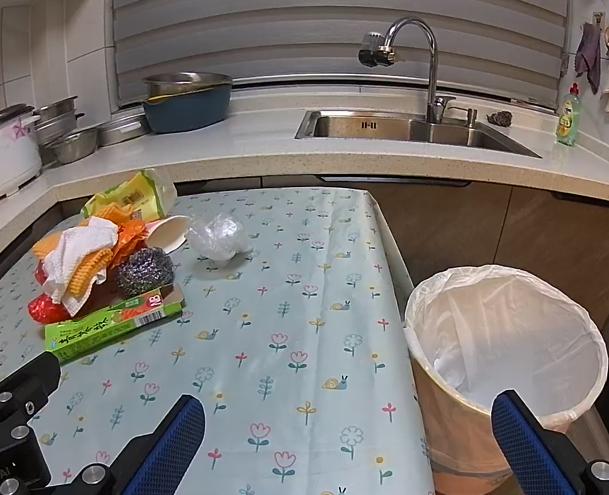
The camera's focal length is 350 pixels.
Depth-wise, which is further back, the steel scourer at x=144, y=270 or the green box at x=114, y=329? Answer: The steel scourer.
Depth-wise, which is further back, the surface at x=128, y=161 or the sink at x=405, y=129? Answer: The sink at x=405, y=129.
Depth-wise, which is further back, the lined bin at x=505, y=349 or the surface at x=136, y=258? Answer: The lined bin at x=505, y=349.
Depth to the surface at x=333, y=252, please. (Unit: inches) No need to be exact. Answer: 18 in.
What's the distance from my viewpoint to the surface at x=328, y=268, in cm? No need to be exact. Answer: 41 cm.
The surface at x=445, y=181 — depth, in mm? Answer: 637 mm.
